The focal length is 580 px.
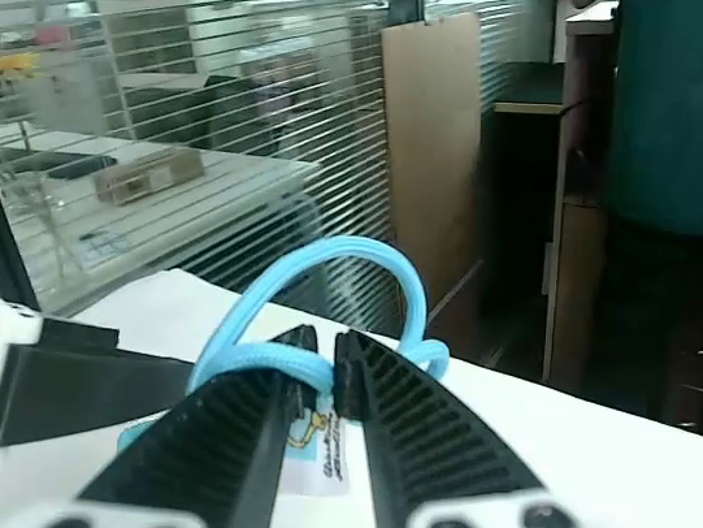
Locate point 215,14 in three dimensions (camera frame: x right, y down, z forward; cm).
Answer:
(-20.7, -37.9, 89.1)

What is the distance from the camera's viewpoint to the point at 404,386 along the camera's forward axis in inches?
4.44

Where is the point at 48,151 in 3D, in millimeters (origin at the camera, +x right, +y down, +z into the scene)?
(-384, -143, 748)

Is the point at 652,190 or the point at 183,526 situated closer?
the point at 183,526

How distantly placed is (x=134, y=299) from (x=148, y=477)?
703mm

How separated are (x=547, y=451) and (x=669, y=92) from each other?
1.950 feet

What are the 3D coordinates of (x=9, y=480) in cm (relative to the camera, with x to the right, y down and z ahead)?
(-27.9, 17.7, 48.5)

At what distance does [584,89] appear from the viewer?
1.195 metres

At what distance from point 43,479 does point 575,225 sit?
1134 mm

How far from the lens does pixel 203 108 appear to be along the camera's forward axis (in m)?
0.908

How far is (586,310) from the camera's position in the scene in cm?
136.8

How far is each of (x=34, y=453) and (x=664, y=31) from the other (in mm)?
891

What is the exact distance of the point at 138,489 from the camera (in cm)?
8.7

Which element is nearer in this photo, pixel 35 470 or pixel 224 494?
pixel 224 494

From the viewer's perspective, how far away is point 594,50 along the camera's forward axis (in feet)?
3.793

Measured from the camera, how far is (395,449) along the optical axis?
96mm

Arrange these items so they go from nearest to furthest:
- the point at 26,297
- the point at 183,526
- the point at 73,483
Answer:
the point at 183,526 < the point at 73,483 < the point at 26,297

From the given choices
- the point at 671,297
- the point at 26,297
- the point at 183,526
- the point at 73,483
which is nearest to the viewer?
the point at 183,526

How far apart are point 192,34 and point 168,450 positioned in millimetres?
881

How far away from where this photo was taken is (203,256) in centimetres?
95.9

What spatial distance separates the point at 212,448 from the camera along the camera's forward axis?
9.7 cm

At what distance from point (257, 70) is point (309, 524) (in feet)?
2.513

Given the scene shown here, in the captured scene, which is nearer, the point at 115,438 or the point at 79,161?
the point at 115,438
